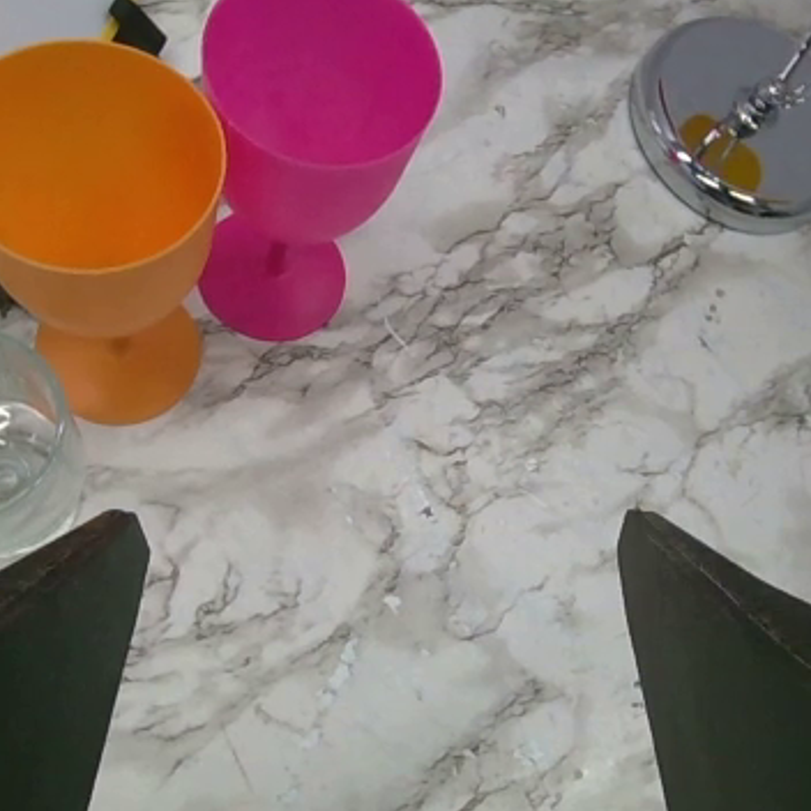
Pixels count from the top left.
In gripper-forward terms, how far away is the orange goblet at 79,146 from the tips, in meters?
Approx. 0.197 meters

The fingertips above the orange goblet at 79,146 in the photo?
No

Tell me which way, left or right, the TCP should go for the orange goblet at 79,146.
Left

